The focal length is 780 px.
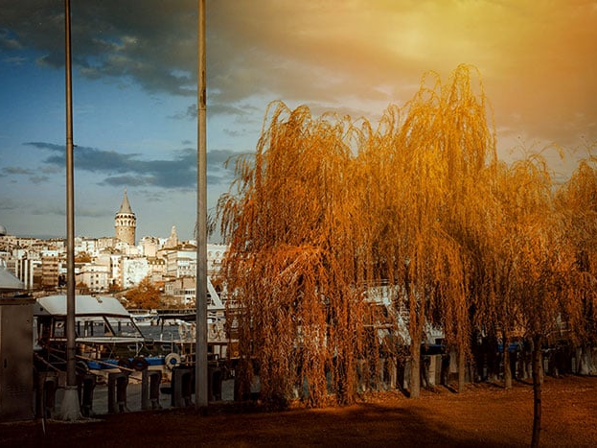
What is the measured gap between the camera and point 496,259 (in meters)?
19.3

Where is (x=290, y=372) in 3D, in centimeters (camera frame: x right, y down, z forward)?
(-18, 342, 1794)

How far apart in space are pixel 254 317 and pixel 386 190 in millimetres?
5003

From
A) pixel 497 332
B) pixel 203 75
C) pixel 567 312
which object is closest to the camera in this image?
pixel 203 75

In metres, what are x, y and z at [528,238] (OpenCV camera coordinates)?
(4.48, 0.28, 15.12)

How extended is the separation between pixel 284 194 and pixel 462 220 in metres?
5.44

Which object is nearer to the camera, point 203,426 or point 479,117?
point 203,426

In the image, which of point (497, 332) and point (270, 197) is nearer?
point (270, 197)

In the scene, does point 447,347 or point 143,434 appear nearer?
point 143,434

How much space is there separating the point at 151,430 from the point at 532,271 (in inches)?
298

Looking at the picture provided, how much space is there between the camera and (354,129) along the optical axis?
66.7 feet

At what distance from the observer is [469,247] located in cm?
2130

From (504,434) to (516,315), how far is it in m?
4.28

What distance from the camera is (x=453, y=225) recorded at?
21.2 metres

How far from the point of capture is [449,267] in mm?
20512

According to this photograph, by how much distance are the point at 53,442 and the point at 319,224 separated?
811 cm

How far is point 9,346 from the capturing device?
1576 cm

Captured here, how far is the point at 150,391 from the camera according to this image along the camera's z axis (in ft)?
64.3

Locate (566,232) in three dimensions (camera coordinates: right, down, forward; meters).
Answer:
(6.20, 0.20, 17.92)

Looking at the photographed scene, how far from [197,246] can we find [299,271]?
98.5 inches

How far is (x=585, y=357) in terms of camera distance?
28.2 m

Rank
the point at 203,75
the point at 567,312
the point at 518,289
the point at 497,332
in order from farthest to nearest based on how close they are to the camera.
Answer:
1. the point at 497,332
2. the point at 567,312
3. the point at 203,75
4. the point at 518,289

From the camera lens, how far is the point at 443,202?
2106 cm
